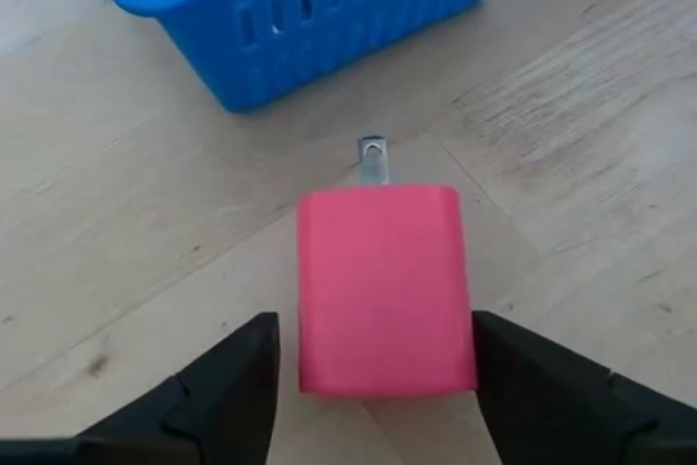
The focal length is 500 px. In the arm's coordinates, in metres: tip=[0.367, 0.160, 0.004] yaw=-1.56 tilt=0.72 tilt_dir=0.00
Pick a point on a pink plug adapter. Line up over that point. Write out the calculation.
Pink plug adapter: pixel (387, 342)
Going straight down, the gripper lands at: (371, 328)
Gap right in the image ≈ 0.000 m
Gap up in the image ≈ -0.008 m
Image right, in the arm's axes = (cos(yaw), sin(yaw)) = (cos(-1.56), sin(-1.56)) = (0.011, -1.000)
Image up, in the arm's axes = (-sin(yaw), cos(yaw)) = (1.000, 0.011)
Move = gap right × image right + gap up × image up = 0.000 × (0.011, -1.000) + (-0.008) × (1.000, 0.011) = (-0.008, 0.000) m
Goal = tip + move = (0.367, 0.160) + (-0.008, 0.000) = (0.359, 0.160) m
Length of the move = √((-0.008)² + 0.000²) = 0.008 m
Already lined up (within 0.02 m)? 0.008 < 0.02, so yes
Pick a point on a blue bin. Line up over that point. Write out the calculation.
Blue bin: pixel (267, 20)
Going straight down, the gripper lands at: (371, 328)
Gap right in the image ≈ -0.022 m
Gap up in the image ≈ 0.060 m
Image right, in the arm's axes = (cos(yaw), sin(yaw)) = (cos(-1.56), sin(-1.56)) = (0.011, -1.000)
Image up, in the arm's axes = (-sin(yaw), cos(yaw)) = (1.000, 0.011)
Move = gap right × image right + gap up × image up = -0.022 × (0.011, -1.000) + 0.060 × (1.000, 0.011) = (0.060, 0.023) m
Goal = tip + move = (0.367, 0.160) + (0.060, 0.023) = (0.427, 0.183) m
Length of the move = √(0.060² + 0.023²) = 0.064 m
Already lined up (within 0.02 m)? 0.064 ≥ 0.02, so no
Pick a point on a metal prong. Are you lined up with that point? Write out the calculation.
Metal prong: pixel (373, 149)
Going straight down, the gripper lands at: (371, 328)
Gap right in the image ≈ 0.003 m
Gap up in the image ≈ 0.048 m
Image right, in the arm's axes = (cos(yaw), sin(yaw)) = (cos(-1.56), sin(-1.56)) = (0.011, -1.000)
Image up, in the arm's axes = (-sin(yaw), cos(yaw)) = (1.000, 0.011)
Move = gap right × image right + gap up × image up = 0.003 × (0.011, -1.000) + 0.048 × (1.000, 0.011) = (0.048, -0.002) m
Goal = tip + move = (0.367, 0.160) + (0.048, -0.002) = (0.415, 0.158) m
Length of the move = √(0.048² + (-0.002)²) = 0.048 m
Lined up (within 0.02 m)? 0.048 ≥ 0.02, so no
